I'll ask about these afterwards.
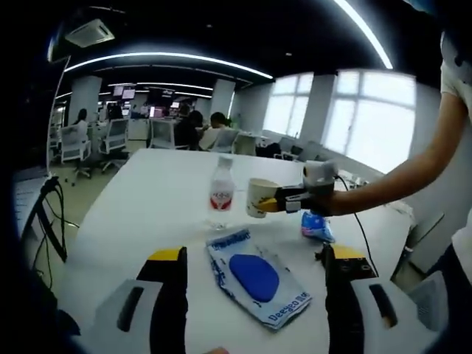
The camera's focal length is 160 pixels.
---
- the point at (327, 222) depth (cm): 48.3
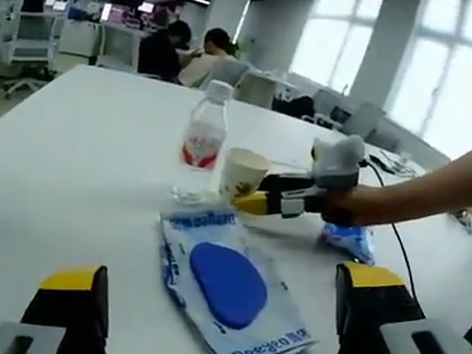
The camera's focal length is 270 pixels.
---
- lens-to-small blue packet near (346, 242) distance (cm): 40.1
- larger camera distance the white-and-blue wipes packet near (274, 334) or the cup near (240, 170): cup
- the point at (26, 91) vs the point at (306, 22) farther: point at (306, 22)
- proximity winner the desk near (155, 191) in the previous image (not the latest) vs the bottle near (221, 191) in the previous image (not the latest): bottle
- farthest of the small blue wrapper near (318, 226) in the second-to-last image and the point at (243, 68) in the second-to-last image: point at (243, 68) in the second-to-last image
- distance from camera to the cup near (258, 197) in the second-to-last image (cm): 34.6
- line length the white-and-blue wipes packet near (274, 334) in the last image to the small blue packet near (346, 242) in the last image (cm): 22.6
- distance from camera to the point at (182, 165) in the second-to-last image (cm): 71.9
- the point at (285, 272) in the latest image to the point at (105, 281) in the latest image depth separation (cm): 23.4
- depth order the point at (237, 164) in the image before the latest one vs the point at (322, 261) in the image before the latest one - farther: point at (237, 164) in the image before the latest one
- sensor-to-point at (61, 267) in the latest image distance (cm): 21.2
